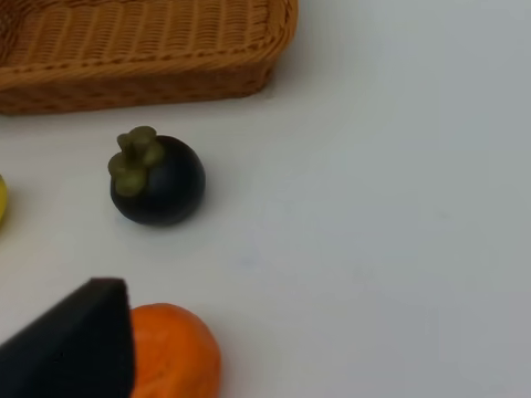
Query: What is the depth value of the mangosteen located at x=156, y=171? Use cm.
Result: About 44.3 centimeters from the camera.
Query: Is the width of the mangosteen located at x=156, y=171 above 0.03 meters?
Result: Yes
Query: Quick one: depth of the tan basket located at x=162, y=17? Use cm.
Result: The tan basket located at x=162, y=17 sits about 64.3 centimeters away.
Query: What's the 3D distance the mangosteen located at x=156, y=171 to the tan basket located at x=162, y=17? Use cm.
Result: About 24.9 centimeters, straight-line.
